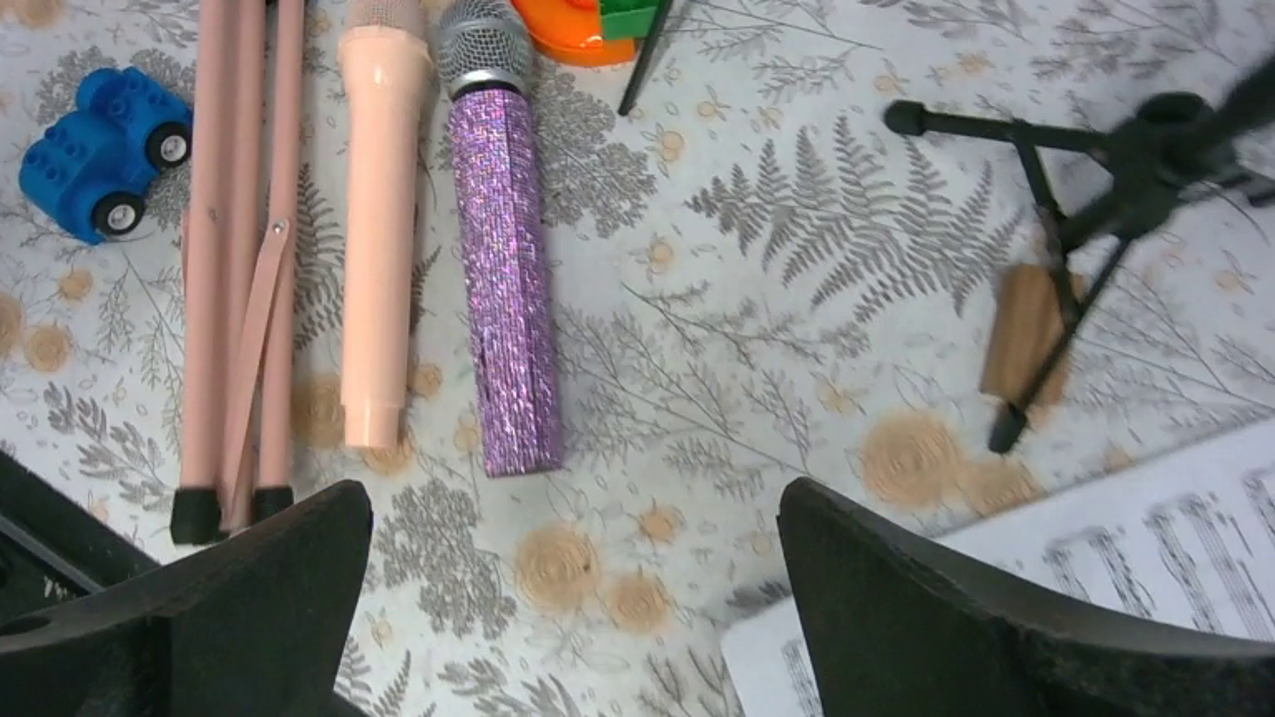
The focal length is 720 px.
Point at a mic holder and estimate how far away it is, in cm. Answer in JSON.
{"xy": [1164, 156], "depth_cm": 24.4}
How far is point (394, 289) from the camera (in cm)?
35.0
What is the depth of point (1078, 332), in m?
0.326
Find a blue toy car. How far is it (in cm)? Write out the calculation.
Pixel: (103, 150)
Endpoints: (54, 221), (162, 88)
Size in pixels = sqrt((162 - 54)^2 + (221 - 88)^2) = 171 px
Physical size: about 9.3 cm
Depth = focal length * physical size / size in pixels = 720 * 9.3 / 171 = 39.2 cm
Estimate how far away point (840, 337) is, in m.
0.341
